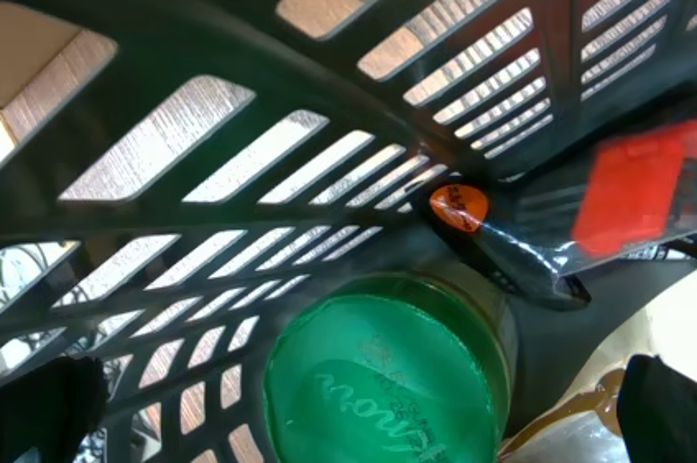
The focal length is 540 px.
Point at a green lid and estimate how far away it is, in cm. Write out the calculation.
Pixel: (388, 398)
Endpoints: (265, 383), (507, 383)
Apparent size = 507 - 265 = 242 px
Real size ~ 6.6 cm
Distance from the camera = focal length * real size / apparent size = 540 * 6.6 / 242 = 14.7 cm
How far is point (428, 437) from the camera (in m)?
0.134
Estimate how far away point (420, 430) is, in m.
0.134
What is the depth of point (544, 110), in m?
0.162
